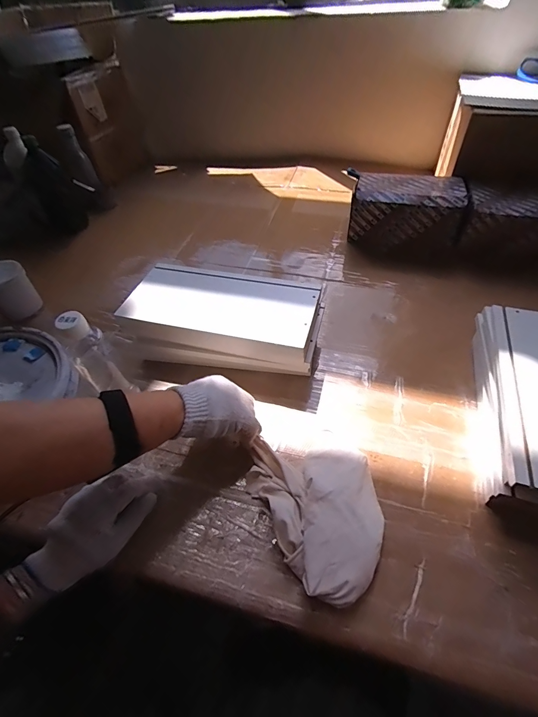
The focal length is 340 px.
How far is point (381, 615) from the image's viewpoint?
14.16 inches

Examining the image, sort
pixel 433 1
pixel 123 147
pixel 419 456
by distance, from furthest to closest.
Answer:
1. pixel 123 147
2. pixel 433 1
3. pixel 419 456

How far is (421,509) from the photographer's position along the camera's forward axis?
0.429 m

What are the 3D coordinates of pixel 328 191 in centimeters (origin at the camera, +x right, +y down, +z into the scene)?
(17.9, -50.5, 103.4)

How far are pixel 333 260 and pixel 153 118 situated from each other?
0.879 m

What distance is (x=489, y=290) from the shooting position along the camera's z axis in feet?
2.414

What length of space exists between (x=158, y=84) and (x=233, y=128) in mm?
301

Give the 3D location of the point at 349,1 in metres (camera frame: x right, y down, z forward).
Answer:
(0.223, -0.985, 0.945)

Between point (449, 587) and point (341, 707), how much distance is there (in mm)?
187

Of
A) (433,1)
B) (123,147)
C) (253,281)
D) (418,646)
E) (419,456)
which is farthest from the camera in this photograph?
(123,147)

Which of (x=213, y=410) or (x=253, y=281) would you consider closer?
(x=213, y=410)

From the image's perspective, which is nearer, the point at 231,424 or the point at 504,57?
the point at 231,424

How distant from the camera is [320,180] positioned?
105.5 centimetres

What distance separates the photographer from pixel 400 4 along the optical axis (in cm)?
91.4

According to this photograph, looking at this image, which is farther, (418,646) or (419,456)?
(419,456)

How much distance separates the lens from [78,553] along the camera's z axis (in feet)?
1.244

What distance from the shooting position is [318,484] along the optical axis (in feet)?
1.337

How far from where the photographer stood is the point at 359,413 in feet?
1.720

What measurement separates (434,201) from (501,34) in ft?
1.993

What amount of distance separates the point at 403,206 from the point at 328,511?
0.658 metres

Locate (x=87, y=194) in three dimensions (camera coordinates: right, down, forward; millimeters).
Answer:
(-501, -453, 948)

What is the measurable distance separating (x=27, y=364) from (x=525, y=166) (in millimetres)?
1107

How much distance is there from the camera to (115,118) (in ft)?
3.544
